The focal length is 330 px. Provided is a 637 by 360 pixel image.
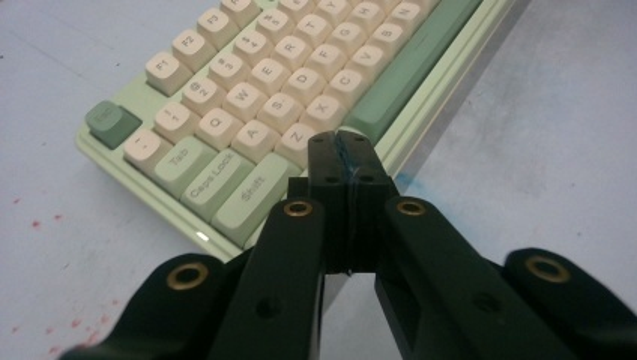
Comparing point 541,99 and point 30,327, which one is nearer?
point 30,327

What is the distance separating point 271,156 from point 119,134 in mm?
77

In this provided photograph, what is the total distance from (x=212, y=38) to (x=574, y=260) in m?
0.201

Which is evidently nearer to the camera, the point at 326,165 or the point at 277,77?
the point at 326,165

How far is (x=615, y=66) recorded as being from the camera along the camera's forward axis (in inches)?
6.91

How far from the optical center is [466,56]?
0.168 meters

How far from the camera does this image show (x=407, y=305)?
0.074 metres

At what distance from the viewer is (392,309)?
78mm

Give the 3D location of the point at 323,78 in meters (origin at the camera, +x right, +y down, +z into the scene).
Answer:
(0.002, -0.051, 0.162)

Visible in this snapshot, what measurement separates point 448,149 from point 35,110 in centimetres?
26.5

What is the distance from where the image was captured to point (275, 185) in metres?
0.135

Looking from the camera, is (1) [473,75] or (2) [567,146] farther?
(1) [473,75]

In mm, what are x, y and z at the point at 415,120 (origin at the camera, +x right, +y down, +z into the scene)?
(45, -28, 153)

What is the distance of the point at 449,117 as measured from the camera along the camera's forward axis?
0.174m

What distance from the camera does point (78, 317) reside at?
0.149m

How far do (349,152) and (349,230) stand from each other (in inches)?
0.99

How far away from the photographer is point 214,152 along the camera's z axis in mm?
149
